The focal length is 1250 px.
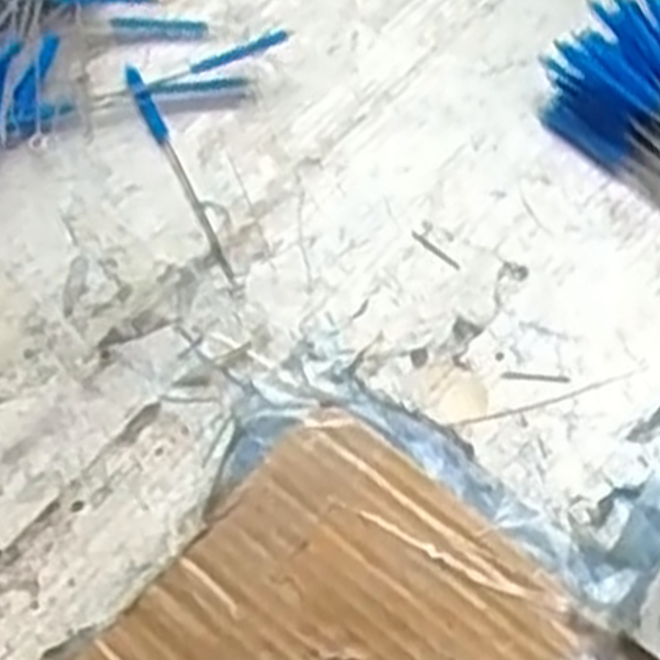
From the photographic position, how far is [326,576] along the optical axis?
42.8cm

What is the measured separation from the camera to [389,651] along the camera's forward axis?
412 millimetres

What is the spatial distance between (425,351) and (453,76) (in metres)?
0.141

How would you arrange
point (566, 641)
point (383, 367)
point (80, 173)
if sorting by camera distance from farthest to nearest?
1. point (80, 173)
2. point (383, 367)
3. point (566, 641)

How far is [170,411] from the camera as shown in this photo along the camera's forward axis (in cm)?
46.8

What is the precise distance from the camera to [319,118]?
0.536 metres

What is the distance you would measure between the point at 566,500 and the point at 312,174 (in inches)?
6.84

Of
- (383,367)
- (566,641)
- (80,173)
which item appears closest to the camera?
(566,641)

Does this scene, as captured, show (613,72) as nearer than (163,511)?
No

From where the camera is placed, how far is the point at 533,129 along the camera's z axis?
0.527 metres

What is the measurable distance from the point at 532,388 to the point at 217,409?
4.61 inches

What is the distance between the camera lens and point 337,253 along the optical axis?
0.499 m

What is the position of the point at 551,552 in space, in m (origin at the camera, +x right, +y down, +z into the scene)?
(0.076, 0.076, 0.425)

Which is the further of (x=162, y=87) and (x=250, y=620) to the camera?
(x=162, y=87)

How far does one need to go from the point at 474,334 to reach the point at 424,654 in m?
0.126

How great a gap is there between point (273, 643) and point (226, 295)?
0.139m

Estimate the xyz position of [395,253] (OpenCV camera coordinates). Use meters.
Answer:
(0.027, -0.031, 0.497)

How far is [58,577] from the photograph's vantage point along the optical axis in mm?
439

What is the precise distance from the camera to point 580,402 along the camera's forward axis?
0.458 meters

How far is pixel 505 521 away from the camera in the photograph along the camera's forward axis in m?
0.432

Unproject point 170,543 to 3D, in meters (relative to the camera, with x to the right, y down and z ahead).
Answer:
(-0.055, 0.073, 0.439)

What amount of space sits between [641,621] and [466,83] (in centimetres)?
25.0
